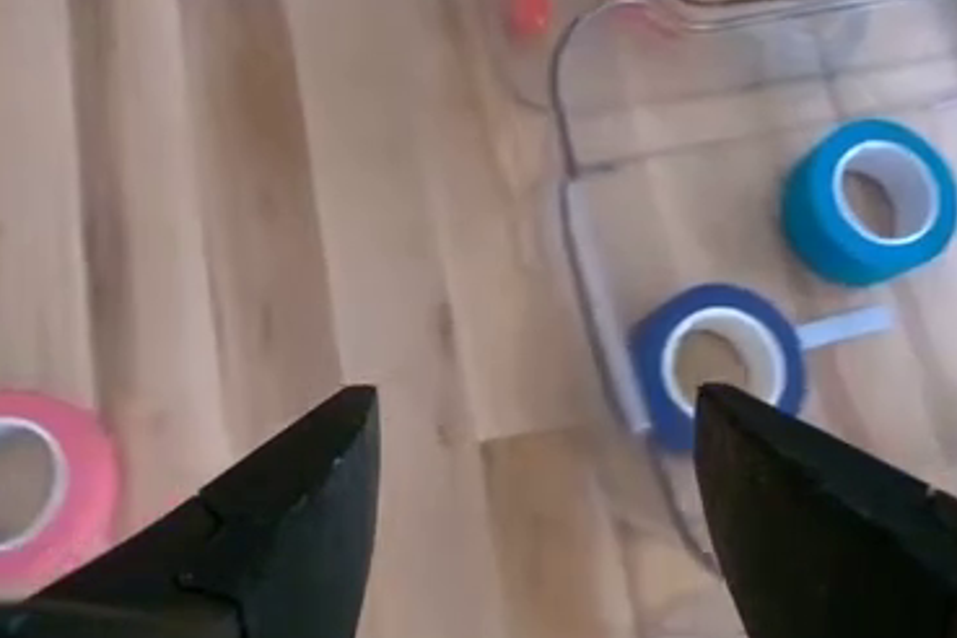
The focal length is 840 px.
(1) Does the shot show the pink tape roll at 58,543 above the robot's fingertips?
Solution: No
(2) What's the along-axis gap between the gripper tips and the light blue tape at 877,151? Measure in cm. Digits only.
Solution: 23.2
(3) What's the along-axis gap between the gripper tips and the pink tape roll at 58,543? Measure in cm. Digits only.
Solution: 12.3
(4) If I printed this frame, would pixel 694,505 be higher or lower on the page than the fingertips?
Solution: Lower
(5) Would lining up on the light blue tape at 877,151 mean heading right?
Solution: Yes
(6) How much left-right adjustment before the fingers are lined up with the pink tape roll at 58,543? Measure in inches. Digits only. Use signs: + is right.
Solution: -5.6
